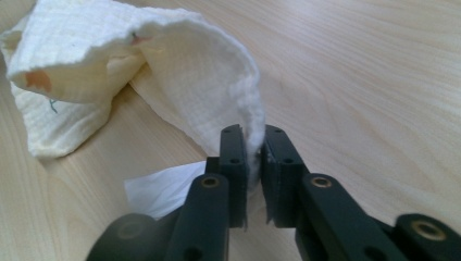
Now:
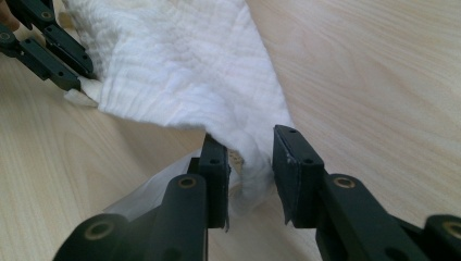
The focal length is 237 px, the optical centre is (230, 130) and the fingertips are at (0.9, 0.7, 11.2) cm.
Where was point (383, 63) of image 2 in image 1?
[355, 107]
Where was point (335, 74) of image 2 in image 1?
[310, 118]
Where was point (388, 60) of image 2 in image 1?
[360, 104]
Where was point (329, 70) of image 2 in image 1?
[305, 113]
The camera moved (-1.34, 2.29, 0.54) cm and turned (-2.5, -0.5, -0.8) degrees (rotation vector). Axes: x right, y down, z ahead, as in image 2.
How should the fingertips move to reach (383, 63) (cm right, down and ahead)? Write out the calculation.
In image 1: (355, 107)
Lens distortion: small
Without the rotation = (355, 107) rotated by (2.5, 0.5, 0.8) degrees = (359, 98)
Parallax in y = 98 - 63 = 35 px
Pixels from centre = 98 - 130 = -32 px
Depth = (focal length * move down - pixels from centre * move ahead) / parallax = (237 * 2.29 - (-32) * 0.54) / 35 = (542.73 - (-17.28)) / 35 = 560.01 / 35 = 16.0 cm
Right of the camera = (x - centre x) * depth / focal length = (383 - 230) * 16.0 / 237 = 10.3 cm
Down from the camera = (y - centre y) * depth / focal length = (63 - 130) * 16.0 / 237 = -4.5 cm
From the fingertips = (right, down, depth) - fingertips = (10.3, -4.5, 16.0) - (0.9, 0.7, 11.2) = (9.4, -5.2, 4.8) cm
Between the fingers? no
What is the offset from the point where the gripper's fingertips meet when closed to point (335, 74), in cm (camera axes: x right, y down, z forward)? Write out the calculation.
In image 1: (310, 118)
Lens distortion: small
Without the rotation = (310, 118) rotated by (2.5, 0.5, 0.8) degrees = (313, 109)
Parallax in y = 109 - 74 = 35 px
Pixels from centre = 109 - 130 = -21 px
Depth = (focal length * move down - pixels from centre * move ahead) / parallax = (237 * 2.29 - (-21) * 0.54) / 35 = (542.73 - (-11.34)) / 35 = 554.07 / 35 = 15.8 cm
Right of the camera = (x - centre x) * depth / focal length = (335 - 230) * 15.8 / 237 = 7.0 cm
Down from the camera = (y - centre y) * depth / focal length = (74 - 130) * 15.8 / 237 = -3.7 cm
From the fingertips = (right, down, depth) - fingertips = (7.0, -3.7, 15.8) - (0.9, 0.7, 11.2) = (6.1, -4.4, 4.6) cm
Between the fingers? no
